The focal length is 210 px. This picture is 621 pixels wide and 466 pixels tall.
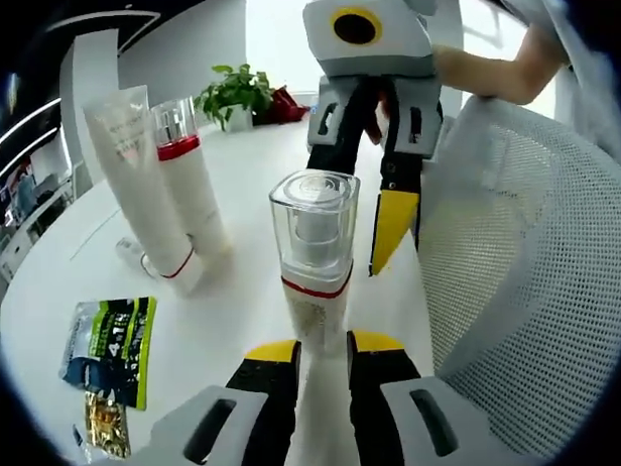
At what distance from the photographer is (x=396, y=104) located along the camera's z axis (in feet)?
0.35

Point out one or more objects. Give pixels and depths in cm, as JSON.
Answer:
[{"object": "potted plant", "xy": [232, 99], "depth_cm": 73.7}, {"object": "white table", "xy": [237, 297], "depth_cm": 17.9}, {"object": "red-banded bottle", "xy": [187, 185], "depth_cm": 15.7}, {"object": "pump bottle", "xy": [313, 249], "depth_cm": 7.7}, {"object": "white tube", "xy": [136, 185], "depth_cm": 10.9}]

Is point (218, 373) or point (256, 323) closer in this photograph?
point (218, 373)

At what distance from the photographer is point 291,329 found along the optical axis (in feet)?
0.51

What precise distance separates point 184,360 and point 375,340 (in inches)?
5.71

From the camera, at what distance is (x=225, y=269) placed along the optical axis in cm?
20.6

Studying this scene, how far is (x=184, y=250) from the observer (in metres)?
0.17

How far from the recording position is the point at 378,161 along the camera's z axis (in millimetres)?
444

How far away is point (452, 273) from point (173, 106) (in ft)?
0.93

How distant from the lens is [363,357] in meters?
0.08

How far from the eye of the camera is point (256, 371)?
0.07m

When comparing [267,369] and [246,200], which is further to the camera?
[246,200]

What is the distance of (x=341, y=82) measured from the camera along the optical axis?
0.12 metres

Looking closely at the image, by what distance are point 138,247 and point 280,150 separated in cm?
42.8

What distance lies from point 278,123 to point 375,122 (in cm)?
92.3

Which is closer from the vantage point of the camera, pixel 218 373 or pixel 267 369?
pixel 267 369

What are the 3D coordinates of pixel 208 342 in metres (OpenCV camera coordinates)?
(-0.083, 0.088, 0.142)

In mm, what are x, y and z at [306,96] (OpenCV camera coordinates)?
(-40, -1476, 1969)
